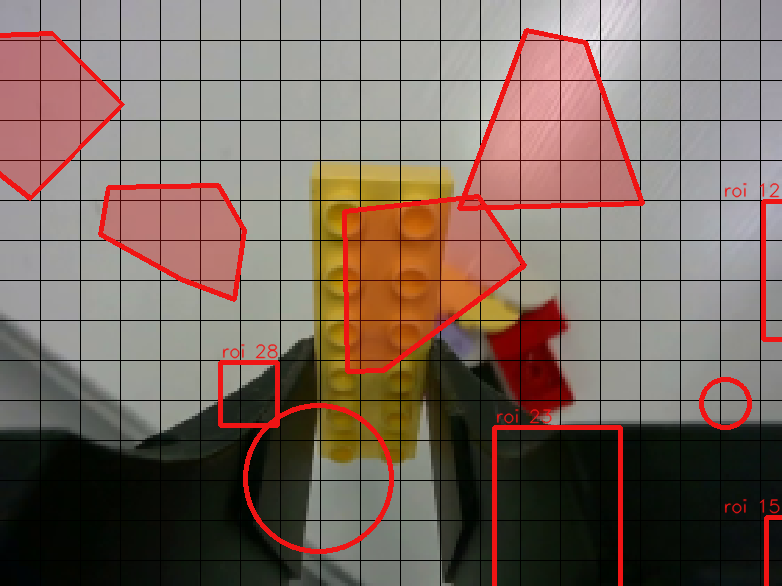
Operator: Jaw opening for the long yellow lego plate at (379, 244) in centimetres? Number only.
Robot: 3.1
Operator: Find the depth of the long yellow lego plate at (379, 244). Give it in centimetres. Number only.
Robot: 11.0
